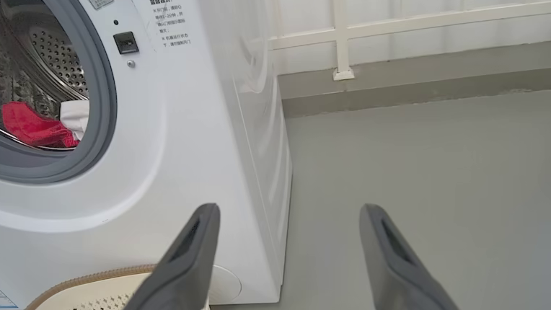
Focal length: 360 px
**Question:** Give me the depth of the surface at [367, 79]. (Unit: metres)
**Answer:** 1.146 m, roughly.

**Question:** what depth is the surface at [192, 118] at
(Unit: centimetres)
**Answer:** 40.1 cm.

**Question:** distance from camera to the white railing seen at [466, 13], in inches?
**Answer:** Approximately 41.7 in.

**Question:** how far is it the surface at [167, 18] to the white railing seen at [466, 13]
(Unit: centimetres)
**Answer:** 103.2 cm or so.

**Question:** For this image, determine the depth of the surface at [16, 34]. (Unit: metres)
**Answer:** It's 0.689 m away.

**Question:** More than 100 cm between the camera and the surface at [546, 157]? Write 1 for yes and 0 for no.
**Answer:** 0

